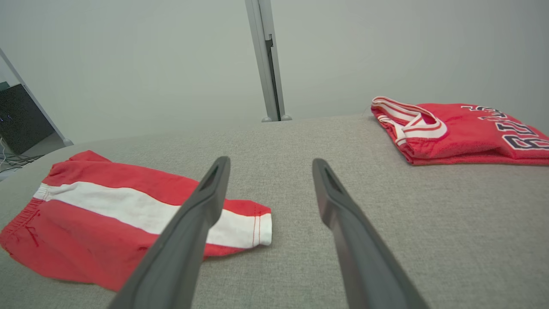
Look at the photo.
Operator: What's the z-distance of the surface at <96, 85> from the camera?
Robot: Its depth is about 0.777 m.
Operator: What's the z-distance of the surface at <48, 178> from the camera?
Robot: Its depth is about 0.246 m.
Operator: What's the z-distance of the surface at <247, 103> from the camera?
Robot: Its depth is about 0.734 m.
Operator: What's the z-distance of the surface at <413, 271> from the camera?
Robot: Its depth is about 0.167 m.
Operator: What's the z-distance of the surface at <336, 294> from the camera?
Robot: Its depth is about 0.163 m.
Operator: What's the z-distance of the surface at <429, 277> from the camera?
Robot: Its depth is about 0.162 m.
